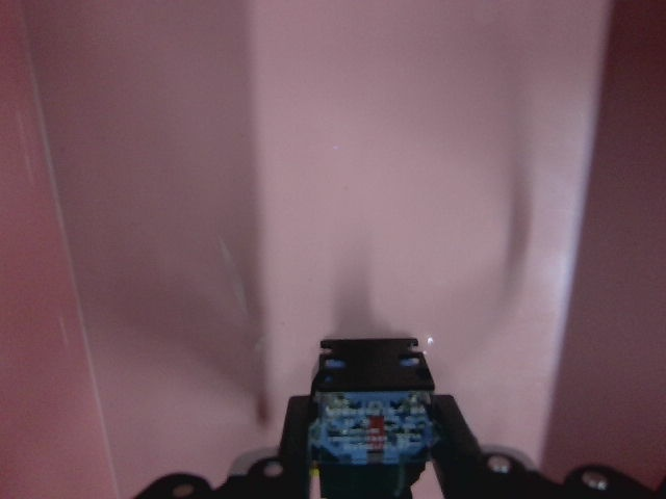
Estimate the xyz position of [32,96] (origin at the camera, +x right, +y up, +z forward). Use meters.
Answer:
(-0.080, 0.041, 0.127)

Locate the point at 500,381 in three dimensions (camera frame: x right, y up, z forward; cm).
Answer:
(5.7, -4.5, 16.7)

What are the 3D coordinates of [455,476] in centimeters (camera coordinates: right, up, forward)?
(3.1, -5.7, 12.2)

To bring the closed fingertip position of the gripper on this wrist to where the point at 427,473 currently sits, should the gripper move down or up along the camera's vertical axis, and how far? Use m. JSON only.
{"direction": "down", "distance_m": 0.025}

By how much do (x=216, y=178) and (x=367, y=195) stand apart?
0.044 meters

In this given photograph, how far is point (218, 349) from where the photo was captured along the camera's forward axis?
15.8 centimetres

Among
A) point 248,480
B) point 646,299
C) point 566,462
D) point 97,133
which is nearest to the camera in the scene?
point 248,480

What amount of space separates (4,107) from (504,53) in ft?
0.423

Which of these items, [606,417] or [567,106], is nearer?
[567,106]

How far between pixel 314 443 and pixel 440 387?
0.171 ft

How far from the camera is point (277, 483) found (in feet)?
0.353

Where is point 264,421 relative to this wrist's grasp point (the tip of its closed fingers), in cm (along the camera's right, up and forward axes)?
(-3.6, -0.2, 0.8)

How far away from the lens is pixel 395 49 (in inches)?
5.13

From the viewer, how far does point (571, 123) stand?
0.453ft

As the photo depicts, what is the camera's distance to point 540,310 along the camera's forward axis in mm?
158

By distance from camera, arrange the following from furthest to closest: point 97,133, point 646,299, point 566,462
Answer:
point 566,462 > point 646,299 > point 97,133

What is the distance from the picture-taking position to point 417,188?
0.469 feet

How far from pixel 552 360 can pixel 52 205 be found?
0.540 feet

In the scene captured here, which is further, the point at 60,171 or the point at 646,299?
the point at 646,299

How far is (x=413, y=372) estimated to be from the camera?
0.141m

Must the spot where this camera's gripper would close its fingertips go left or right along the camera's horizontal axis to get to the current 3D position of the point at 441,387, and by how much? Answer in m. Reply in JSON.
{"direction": "right", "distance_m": 0.025}

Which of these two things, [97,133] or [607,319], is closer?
[97,133]

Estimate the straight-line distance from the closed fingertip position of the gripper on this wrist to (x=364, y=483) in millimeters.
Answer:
23

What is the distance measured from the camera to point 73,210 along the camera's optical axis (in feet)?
0.460

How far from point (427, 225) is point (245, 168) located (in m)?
0.057

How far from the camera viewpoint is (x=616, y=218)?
0.486 feet

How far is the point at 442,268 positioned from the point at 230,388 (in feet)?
0.266
